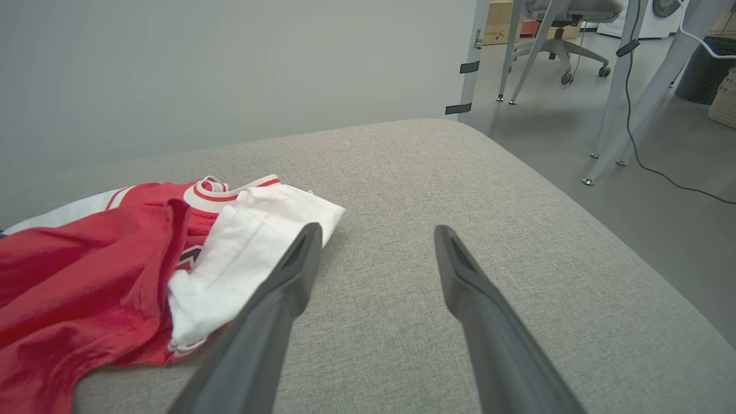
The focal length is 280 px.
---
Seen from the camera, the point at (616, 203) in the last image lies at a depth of 89.1 cm.
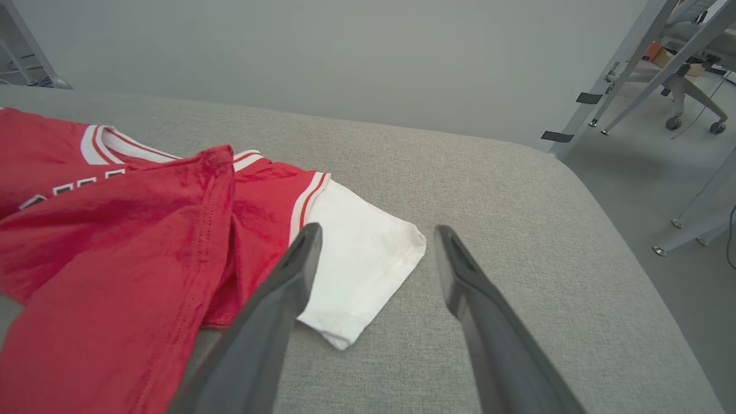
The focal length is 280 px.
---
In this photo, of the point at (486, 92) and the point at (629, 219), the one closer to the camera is the point at (486, 92).
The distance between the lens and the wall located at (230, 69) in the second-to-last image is 53.6 cm.
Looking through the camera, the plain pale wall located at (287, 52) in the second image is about 53.5 cm away.
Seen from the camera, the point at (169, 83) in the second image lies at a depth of 60.4 cm.
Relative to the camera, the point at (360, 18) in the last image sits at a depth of 48.4 cm.
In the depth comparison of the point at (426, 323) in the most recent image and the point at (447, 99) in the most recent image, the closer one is the point at (426, 323) in the most recent image.
